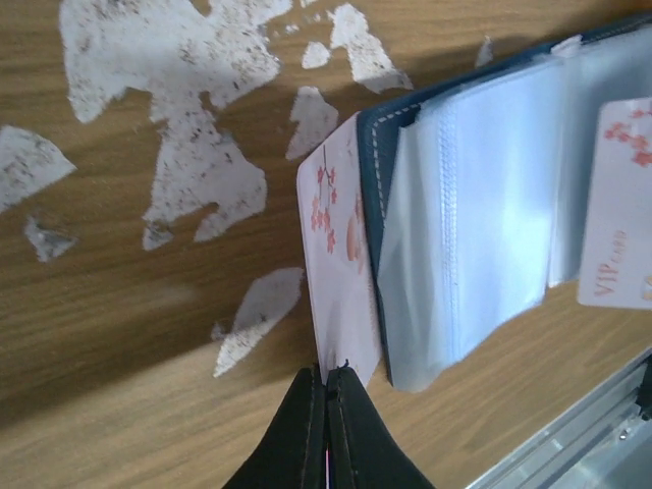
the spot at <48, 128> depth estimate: 74 millimeters
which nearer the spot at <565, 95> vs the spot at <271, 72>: The spot at <271, 72>
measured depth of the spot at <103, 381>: 95 millimeters
